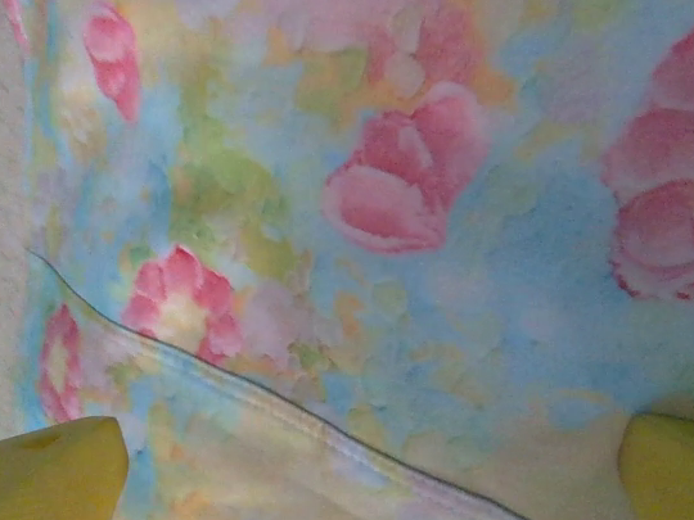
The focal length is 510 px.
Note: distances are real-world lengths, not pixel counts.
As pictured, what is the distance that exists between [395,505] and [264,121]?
99 millimetres

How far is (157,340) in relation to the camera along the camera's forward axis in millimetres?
165

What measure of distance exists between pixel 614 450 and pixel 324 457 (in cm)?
7.1

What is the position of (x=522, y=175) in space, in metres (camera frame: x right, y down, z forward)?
(0.033, -0.016, 0.094)

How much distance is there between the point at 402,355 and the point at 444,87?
0.058 meters

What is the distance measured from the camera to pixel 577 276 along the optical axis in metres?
0.092

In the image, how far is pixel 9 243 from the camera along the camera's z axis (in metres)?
0.252

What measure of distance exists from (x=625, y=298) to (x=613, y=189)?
2.0 centimetres

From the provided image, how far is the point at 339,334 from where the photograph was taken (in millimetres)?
124

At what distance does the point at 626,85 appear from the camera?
83mm

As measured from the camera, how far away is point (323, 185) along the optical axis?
0.392ft

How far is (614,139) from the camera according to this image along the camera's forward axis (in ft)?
0.279

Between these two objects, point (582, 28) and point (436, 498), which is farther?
point (436, 498)

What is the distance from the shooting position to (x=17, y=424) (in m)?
0.267

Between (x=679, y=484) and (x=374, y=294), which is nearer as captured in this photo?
(x=679, y=484)

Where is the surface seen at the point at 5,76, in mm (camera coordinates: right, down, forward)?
(-158, -85, 236)

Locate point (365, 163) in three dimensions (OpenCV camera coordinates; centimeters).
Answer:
(0.4, -2.1, 11.2)

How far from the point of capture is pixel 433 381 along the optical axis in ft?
0.363

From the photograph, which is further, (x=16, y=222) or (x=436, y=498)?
(x=16, y=222)

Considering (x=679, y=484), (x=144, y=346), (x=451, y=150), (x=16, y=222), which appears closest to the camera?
(x=679, y=484)

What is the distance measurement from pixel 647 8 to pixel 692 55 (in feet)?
0.035

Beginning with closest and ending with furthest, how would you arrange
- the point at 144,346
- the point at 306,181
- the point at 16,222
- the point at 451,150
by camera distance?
the point at 451,150 < the point at 306,181 < the point at 144,346 < the point at 16,222

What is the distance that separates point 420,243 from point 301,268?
0.113ft
